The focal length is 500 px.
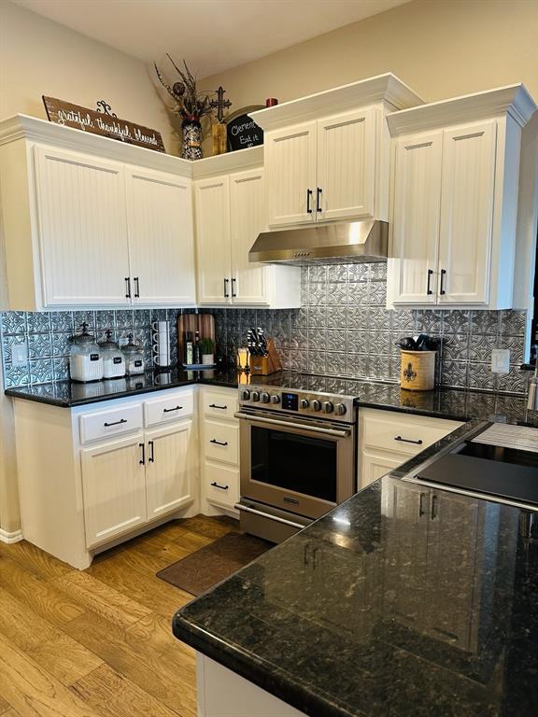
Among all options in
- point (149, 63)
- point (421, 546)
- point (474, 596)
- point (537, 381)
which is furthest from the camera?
point (149, 63)

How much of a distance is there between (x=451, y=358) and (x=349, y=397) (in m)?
0.72

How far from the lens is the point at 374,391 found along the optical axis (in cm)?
287

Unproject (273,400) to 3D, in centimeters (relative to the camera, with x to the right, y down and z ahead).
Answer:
(2, 25, 295)

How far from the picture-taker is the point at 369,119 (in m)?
2.61

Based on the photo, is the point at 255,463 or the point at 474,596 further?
the point at 255,463

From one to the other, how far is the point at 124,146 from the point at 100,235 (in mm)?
589

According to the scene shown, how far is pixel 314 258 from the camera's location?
2771 mm

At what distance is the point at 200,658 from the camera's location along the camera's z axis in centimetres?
92

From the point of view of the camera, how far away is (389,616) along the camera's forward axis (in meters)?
0.86

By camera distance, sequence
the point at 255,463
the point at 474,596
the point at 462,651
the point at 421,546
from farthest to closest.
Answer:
the point at 255,463 > the point at 421,546 > the point at 474,596 > the point at 462,651

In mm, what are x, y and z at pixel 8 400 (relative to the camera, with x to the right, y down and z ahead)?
(-1579, 258, 3047)

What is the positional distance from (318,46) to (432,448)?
9.21 ft

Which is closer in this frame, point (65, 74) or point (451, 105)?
point (451, 105)

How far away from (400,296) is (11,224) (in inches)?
87.5

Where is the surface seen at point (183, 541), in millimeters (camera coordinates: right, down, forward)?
(-541, 1161, 3176)

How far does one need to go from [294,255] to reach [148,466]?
62.0 inches

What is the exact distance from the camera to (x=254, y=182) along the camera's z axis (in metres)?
3.31

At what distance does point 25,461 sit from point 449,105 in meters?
3.08

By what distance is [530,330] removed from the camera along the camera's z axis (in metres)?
2.70

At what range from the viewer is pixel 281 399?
9.59 feet

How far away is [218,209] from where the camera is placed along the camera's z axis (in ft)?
11.5

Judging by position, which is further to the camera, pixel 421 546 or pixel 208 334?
pixel 208 334
